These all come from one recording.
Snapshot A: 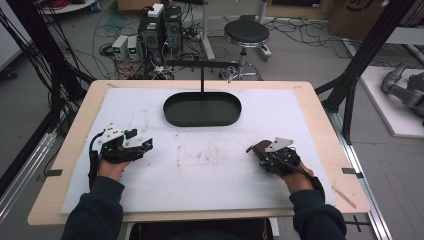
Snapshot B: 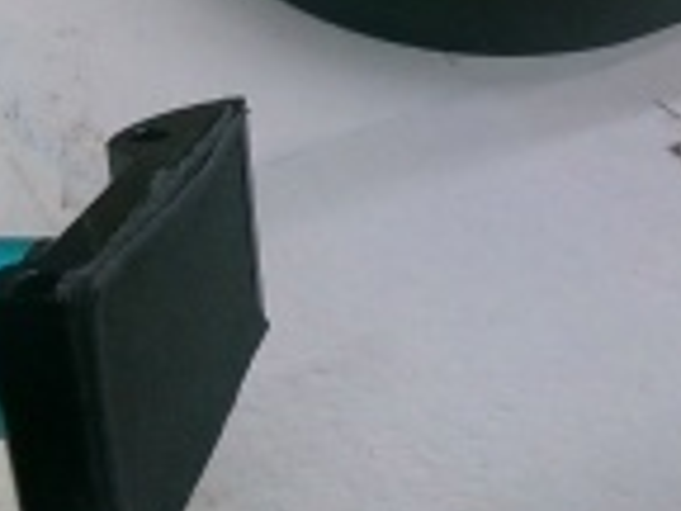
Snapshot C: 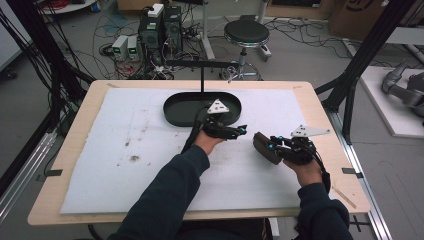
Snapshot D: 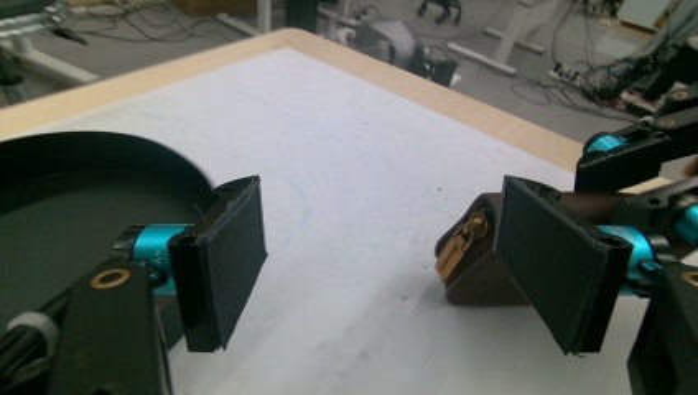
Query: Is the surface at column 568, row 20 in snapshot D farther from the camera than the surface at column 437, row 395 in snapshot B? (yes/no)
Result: Yes.
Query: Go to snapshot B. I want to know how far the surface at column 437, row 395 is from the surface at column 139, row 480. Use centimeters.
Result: 10.0 cm.
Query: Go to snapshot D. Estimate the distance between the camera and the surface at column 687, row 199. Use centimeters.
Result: 13.0 cm.
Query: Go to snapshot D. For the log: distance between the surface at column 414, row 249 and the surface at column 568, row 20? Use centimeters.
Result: 341.5 cm.
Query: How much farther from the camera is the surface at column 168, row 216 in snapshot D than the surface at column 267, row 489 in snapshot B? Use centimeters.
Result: 4.5 cm.
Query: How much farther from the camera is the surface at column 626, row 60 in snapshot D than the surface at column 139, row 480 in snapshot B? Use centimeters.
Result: 206.9 cm.
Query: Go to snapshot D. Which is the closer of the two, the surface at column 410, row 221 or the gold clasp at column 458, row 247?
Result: The gold clasp at column 458, row 247.
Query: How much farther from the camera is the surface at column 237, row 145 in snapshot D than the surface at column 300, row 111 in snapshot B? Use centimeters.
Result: 5.3 cm.
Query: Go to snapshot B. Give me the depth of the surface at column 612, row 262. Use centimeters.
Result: 19.6 cm.
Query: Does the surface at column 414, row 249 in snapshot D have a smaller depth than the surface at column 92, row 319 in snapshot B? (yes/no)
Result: No.
